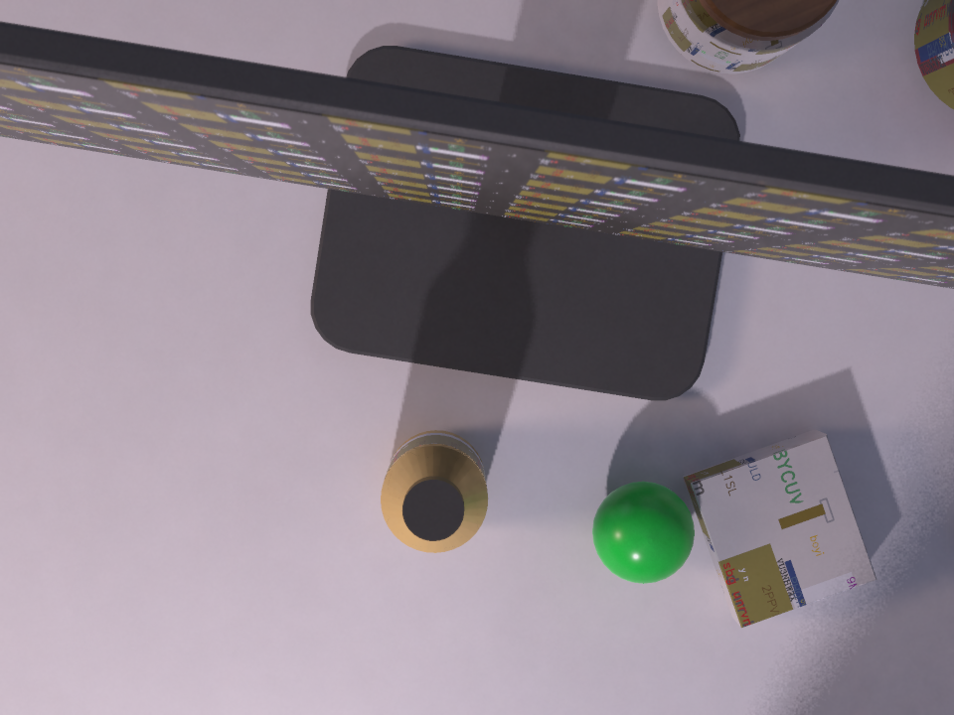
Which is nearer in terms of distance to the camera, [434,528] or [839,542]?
[434,528]

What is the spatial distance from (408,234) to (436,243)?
16mm

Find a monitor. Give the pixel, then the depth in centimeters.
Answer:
(500, 167), 40.0 centimeters

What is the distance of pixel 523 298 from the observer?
2.683ft

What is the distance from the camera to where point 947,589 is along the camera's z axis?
33.06 inches

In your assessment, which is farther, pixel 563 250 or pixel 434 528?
pixel 563 250

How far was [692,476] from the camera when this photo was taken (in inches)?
32.44

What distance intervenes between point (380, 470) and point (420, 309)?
0.094m

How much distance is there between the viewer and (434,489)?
0.717 metres

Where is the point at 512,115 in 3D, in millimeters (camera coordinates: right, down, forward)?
(8, -53, 328)

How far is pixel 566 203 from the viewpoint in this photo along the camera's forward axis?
1.659 feet

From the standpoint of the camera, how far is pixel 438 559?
835 millimetres

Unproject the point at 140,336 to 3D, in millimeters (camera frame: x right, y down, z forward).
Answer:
(-187, -12, 826)

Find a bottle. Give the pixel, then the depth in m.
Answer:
[434, 492], 0.717 m

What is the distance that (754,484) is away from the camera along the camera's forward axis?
2.644ft

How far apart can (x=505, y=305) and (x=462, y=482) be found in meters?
0.123

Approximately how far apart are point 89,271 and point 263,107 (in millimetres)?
513

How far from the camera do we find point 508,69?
811 mm

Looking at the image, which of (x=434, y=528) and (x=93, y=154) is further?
(x=93, y=154)
